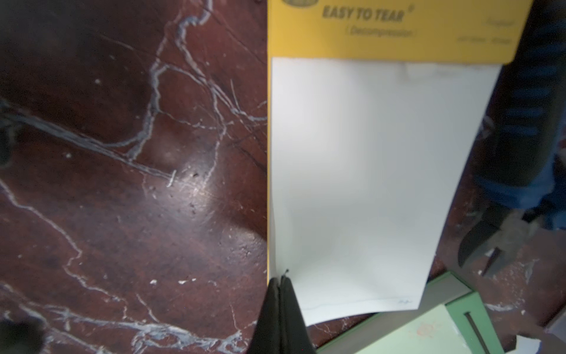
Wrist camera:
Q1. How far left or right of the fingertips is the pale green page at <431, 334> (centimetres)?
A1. Roughly 10.1 centimetres to the right.

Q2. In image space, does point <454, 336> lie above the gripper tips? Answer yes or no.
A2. No.

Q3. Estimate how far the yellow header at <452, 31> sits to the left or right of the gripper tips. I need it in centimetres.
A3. Roughly 5.8 centimetres to the right for the yellow header at <452, 31>.

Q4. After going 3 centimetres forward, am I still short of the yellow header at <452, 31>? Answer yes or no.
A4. No

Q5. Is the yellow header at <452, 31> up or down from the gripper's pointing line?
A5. In the tool frame, pointing straight at the yellow header at <452, 31> requires the gripper to move up.

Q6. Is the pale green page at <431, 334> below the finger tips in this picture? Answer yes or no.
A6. Yes.

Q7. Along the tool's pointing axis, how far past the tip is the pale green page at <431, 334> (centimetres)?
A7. Still 1.2 centimetres.

